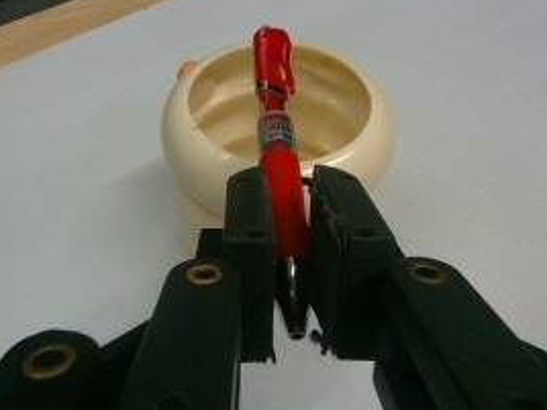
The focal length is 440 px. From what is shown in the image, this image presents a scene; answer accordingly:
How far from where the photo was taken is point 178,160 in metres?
0.176

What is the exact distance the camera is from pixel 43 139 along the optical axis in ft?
0.986

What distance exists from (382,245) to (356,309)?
0.013 m

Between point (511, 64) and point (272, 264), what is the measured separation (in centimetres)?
37.3

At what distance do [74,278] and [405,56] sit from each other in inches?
11.98

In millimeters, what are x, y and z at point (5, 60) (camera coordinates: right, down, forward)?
(-244, -132, 383)

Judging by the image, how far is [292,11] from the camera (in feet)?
1.330

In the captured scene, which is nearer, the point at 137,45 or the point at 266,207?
the point at 266,207

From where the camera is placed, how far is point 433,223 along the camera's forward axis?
0.274m

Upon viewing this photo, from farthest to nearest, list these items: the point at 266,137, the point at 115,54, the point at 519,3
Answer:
the point at 519,3
the point at 115,54
the point at 266,137

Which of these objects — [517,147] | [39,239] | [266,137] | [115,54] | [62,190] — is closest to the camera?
[266,137]

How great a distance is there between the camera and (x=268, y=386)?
8.44 inches

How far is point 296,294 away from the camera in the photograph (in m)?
0.093

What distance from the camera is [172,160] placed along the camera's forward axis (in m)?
0.179

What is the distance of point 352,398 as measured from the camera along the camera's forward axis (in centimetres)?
21.3

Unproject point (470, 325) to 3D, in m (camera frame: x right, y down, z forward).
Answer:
(0.027, 0.017, 0.063)

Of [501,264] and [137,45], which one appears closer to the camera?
[501,264]

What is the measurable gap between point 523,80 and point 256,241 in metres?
0.362

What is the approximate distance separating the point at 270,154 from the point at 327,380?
14.9cm

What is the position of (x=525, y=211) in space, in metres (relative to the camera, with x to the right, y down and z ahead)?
(0.156, 0.003, 0.283)

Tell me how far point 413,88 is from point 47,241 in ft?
0.924

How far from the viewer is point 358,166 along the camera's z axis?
0.175m

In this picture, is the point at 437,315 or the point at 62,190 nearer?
the point at 437,315
